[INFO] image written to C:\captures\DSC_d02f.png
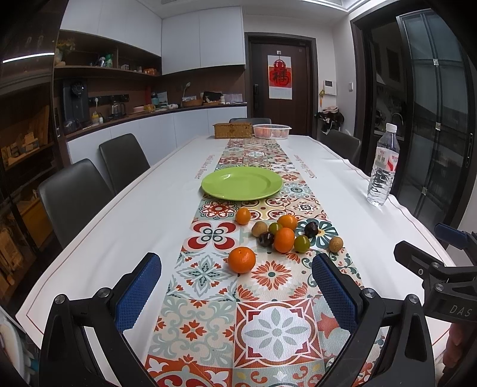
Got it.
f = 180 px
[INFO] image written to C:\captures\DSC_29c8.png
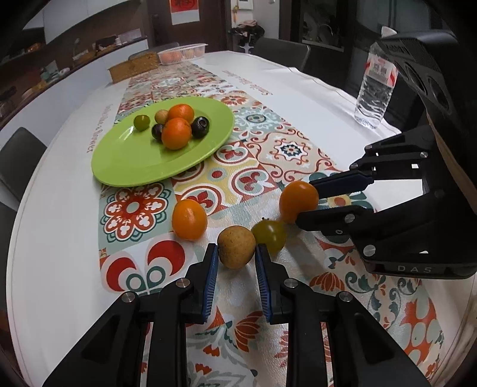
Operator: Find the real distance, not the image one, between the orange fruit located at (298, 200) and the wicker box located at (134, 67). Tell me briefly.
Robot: Best guess: 98.2 cm.
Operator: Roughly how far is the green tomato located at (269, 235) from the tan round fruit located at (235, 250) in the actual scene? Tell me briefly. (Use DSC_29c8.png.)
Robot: Approximately 3.0 cm.
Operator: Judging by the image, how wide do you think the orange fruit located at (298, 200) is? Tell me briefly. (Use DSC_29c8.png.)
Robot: 2.4 cm or so.
